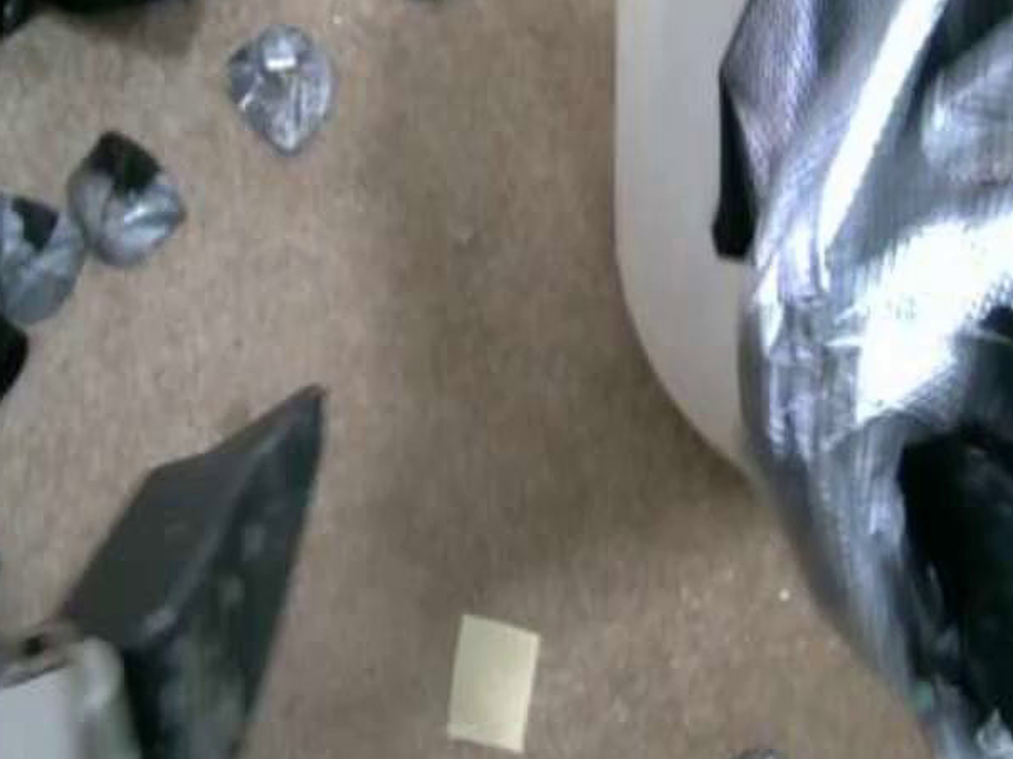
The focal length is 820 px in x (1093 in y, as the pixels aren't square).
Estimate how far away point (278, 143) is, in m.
0.424
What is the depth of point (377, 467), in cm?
38.2
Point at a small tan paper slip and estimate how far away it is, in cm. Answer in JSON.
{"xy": [493, 682], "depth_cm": 35.5}
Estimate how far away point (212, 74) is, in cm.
43.6
